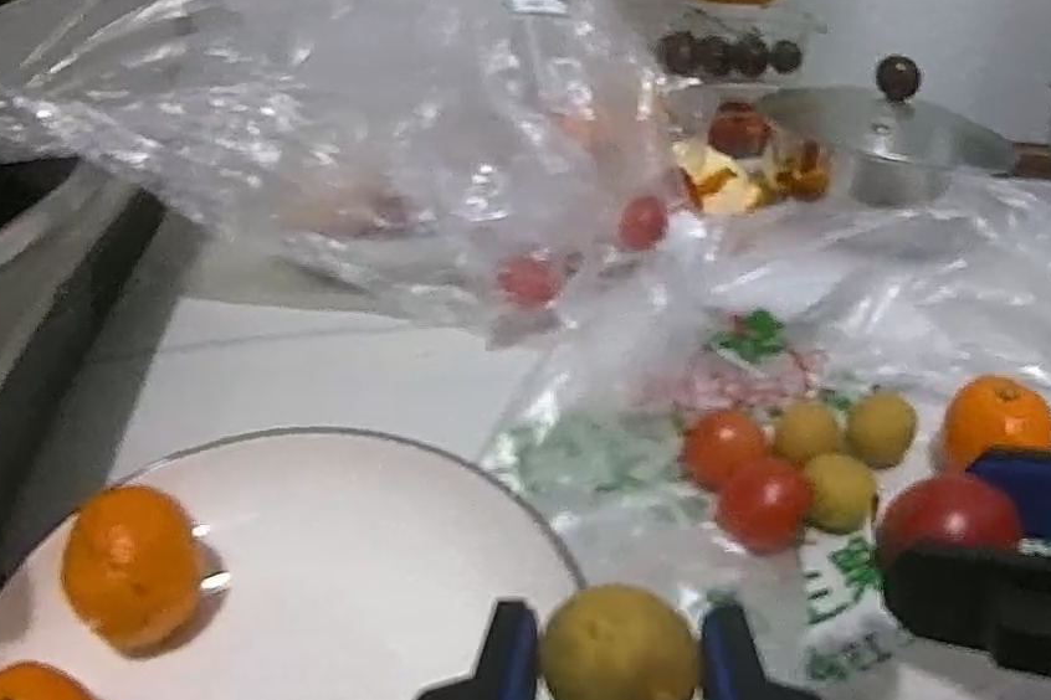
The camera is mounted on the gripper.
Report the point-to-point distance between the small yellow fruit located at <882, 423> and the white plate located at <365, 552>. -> 177 mm
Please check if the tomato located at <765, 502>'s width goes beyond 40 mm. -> no
